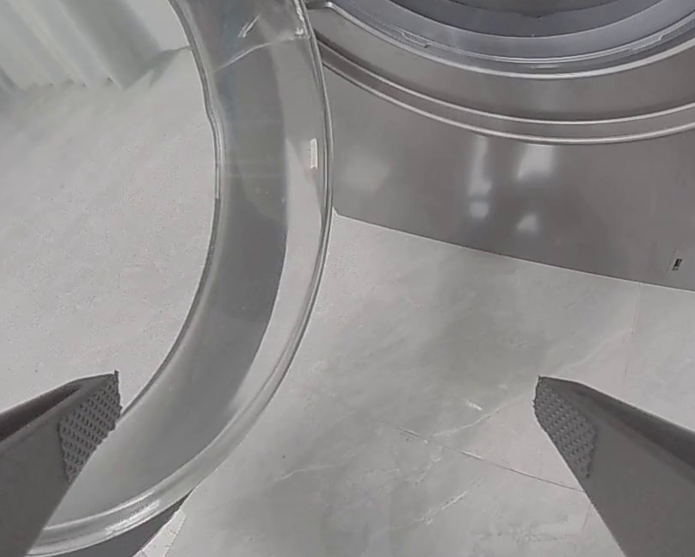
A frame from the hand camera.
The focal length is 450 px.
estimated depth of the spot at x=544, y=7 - 261 mm
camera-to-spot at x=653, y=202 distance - 321 mm
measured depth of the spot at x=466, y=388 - 495 mm
